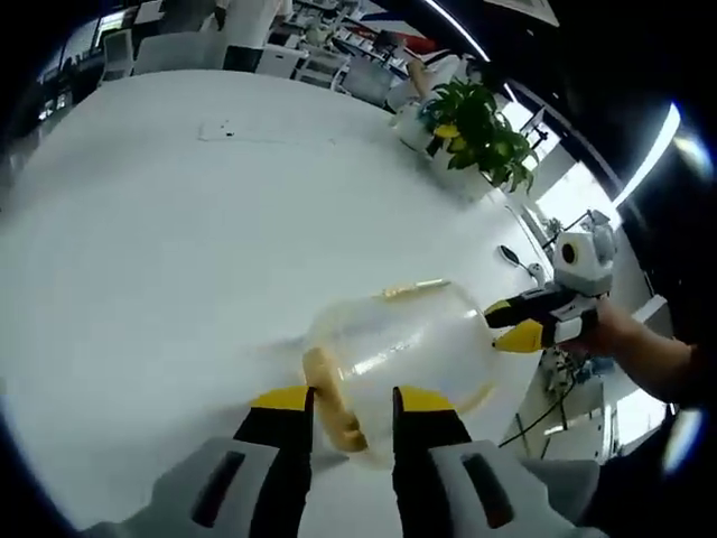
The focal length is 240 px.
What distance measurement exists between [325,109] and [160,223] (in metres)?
0.58

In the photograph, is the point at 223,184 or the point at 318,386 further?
the point at 223,184

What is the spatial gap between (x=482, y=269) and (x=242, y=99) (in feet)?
2.19

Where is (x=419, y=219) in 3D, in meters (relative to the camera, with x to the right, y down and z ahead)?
(0.114, -0.104, 0.412)

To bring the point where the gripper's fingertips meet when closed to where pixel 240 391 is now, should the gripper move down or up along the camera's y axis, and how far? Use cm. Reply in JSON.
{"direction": "down", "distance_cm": 3.5}

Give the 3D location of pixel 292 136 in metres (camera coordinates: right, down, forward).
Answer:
(-0.119, -0.262, 0.378)

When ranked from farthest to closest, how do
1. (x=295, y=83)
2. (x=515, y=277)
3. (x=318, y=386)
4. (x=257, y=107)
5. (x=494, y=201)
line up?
(x=494, y=201)
(x=295, y=83)
(x=515, y=277)
(x=257, y=107)
(x=318, y=386)

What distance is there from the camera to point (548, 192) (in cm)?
342.5

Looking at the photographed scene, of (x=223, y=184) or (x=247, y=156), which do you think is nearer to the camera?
(x=223, y=184)

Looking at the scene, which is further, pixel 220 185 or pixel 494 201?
pixel 494 201

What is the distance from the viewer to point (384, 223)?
34.9 centimetres

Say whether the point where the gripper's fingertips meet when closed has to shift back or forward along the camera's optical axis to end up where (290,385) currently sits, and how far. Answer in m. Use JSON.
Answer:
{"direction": "forward", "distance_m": 0.045}

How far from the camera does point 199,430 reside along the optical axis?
0.11 metres

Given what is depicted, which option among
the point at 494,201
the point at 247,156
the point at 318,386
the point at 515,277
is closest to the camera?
the point at 318,386

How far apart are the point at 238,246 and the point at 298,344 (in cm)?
11.2

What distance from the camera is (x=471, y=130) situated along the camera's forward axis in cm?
46.1

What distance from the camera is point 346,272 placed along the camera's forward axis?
0.853 feet

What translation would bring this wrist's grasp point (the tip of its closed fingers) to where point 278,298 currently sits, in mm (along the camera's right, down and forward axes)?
(-68, -31, 80)

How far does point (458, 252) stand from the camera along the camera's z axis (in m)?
0.42

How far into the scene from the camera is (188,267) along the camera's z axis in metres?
0.17

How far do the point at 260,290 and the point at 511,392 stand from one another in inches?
15.28

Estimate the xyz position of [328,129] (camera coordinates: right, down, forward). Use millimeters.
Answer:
(-64, -336, 466)

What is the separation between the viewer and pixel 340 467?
14.5 cm

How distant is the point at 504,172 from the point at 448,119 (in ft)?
0.65

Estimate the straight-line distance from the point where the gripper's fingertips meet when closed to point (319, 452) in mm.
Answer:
93

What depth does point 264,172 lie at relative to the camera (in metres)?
0.29

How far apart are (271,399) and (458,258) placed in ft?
1.30
